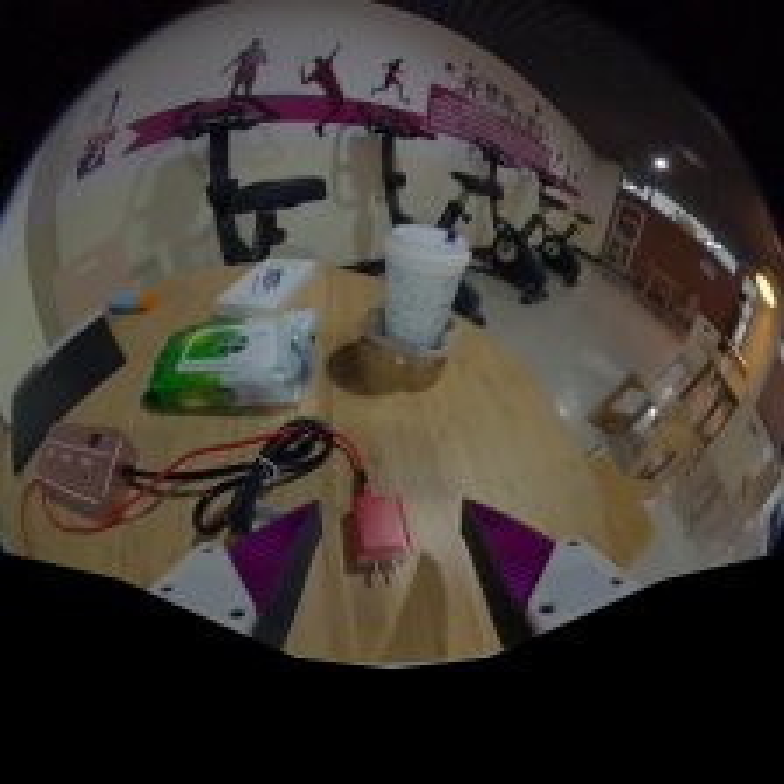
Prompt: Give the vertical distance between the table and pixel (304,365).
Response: 4.2 cm

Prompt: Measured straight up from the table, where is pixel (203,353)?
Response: 3.9 cm

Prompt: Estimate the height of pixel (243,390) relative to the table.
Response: 2.7 cm

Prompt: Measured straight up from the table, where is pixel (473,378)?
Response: 0.0 cm

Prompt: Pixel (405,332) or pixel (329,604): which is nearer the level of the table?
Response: pixel (329,604)

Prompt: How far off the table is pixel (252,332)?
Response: 4.2 cm

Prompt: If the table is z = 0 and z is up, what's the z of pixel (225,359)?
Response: 4.0 cm

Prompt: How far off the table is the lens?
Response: 22.8 cm

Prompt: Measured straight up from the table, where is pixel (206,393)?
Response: 2.4 cm

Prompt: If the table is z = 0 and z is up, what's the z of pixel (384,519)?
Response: 2.9 cm

